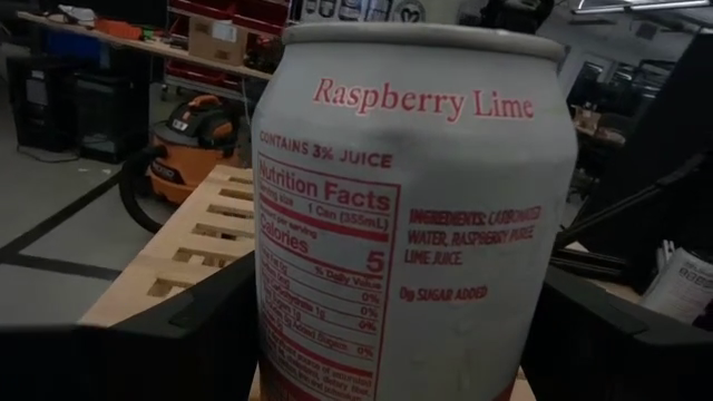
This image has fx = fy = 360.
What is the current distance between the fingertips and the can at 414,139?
around 62 mm

